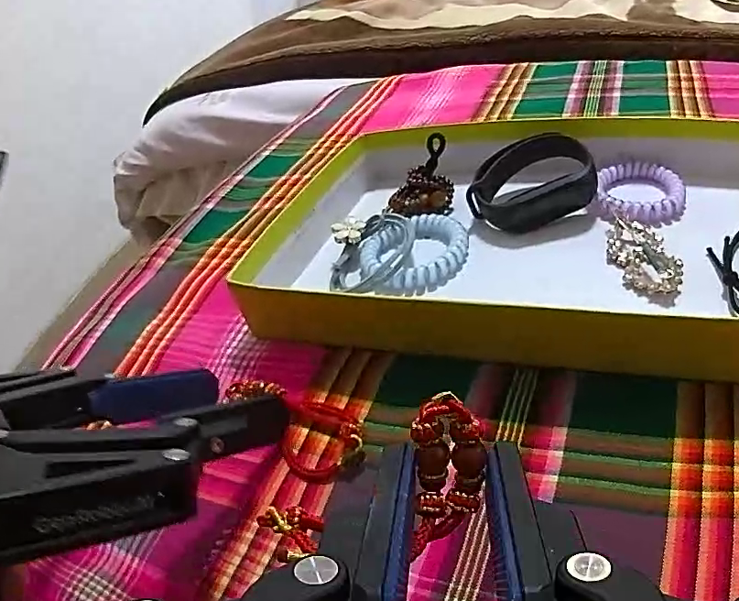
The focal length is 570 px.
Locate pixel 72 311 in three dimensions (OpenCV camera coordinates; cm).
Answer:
(-79.9, 2.2, 136.5)

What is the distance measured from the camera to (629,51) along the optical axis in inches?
19.94

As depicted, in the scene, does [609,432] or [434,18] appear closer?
[609,432]

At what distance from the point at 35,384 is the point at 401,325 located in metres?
0.151

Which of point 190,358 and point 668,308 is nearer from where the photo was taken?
point 668,308

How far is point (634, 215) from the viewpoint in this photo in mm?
242

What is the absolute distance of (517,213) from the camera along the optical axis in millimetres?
255

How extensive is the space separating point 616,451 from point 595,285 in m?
0.081

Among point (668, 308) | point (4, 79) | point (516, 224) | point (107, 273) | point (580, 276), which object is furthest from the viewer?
point (107, 273)

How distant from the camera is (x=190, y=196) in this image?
81.6 centimetres

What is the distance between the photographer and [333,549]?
0.085m

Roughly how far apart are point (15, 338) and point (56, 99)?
635 mm

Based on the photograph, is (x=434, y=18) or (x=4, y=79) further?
(x=4, y=79)

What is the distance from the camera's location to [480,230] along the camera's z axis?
27.7 cm

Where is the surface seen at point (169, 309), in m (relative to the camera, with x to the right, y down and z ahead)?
(-0.117, 0.004, 0.315)

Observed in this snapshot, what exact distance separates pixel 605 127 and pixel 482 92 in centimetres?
17.8

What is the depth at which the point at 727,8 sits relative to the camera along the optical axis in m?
0.689

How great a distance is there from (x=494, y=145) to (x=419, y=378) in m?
0.159

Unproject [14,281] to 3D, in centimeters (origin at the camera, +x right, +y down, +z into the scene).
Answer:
(-92.7, -5.5, 125.4)

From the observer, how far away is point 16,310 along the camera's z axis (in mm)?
1262

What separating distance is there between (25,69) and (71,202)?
0.396 m

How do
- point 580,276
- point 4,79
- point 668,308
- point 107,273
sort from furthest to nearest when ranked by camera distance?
point 107,273
point 4,79
point 580,276
point 668,308

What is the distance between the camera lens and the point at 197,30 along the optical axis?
1700mm
